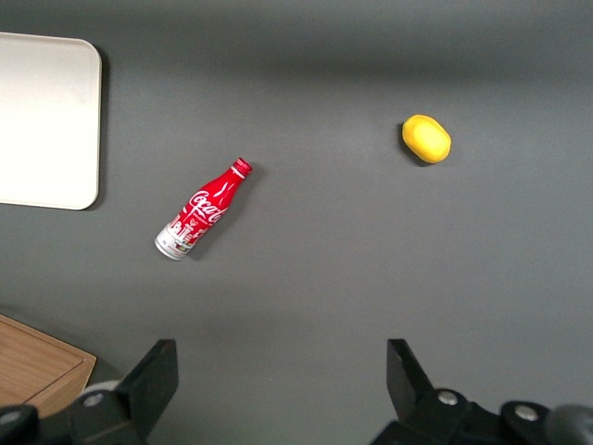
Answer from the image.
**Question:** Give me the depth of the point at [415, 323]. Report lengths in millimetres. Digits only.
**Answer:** 604

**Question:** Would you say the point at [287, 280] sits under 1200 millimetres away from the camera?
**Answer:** Yes.

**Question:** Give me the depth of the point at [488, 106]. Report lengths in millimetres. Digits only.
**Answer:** 562

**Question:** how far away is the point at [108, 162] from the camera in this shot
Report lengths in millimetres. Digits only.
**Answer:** 580

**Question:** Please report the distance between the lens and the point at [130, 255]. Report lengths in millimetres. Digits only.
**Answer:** 597

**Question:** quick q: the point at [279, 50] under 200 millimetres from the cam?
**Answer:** No.

